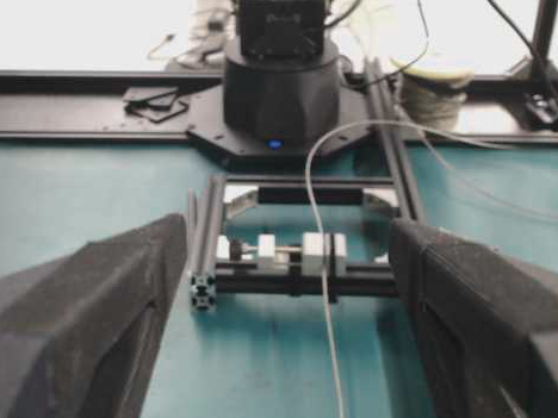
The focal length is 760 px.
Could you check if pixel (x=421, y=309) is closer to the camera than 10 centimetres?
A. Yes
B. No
B.

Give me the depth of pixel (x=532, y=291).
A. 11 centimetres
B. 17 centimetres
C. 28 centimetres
A.

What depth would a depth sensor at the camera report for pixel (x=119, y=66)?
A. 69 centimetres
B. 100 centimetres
B.

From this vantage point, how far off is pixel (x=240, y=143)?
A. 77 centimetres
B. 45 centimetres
A.

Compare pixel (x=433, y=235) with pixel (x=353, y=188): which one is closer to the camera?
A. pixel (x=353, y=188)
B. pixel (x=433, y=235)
B.

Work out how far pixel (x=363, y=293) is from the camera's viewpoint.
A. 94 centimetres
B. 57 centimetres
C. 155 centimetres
B.

